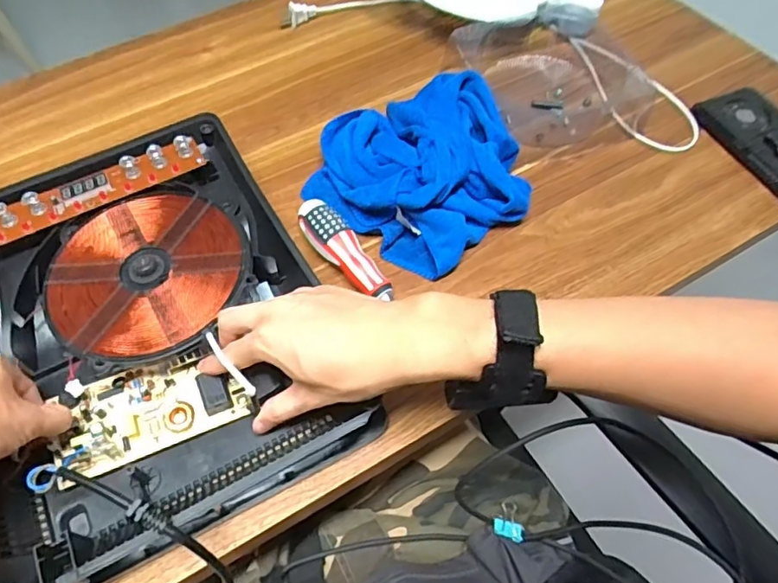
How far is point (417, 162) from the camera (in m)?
0.494
